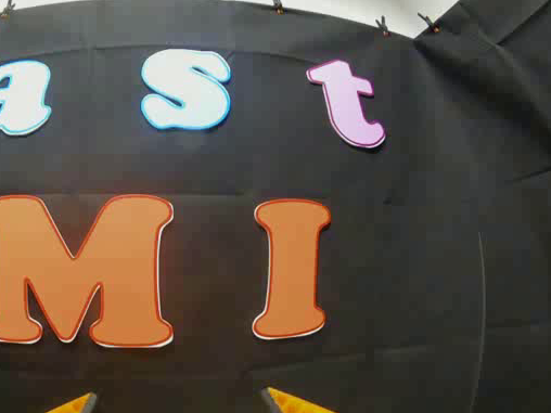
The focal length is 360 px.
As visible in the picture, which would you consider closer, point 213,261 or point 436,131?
point 213,261

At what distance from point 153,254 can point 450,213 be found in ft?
2.308

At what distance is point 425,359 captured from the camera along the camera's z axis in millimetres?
719

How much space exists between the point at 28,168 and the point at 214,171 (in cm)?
31.9

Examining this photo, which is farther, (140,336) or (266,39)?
(266,39)

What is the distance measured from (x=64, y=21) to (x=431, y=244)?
3.162 ft

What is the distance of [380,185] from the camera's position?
0.716 meters

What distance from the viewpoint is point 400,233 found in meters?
0.720

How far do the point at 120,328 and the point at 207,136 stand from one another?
1.309 ft

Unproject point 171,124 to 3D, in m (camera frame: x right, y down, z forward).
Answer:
(-0.170, -0.165, 0.566)

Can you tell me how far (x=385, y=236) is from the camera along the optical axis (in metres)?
0.702

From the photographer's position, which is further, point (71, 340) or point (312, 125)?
point (312, 125)

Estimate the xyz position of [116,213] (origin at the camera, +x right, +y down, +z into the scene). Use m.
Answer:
(-0.247, 0.009, 0.503)

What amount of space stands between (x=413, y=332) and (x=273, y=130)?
0.575 m

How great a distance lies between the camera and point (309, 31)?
73.6cm

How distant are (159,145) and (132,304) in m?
0.303

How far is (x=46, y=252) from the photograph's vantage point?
0.450 meters

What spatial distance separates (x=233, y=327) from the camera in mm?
554

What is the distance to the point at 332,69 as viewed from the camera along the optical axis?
0.729 meters

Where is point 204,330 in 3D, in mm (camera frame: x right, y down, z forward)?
(-110, 233, 534)

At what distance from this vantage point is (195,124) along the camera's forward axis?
583 millimetres
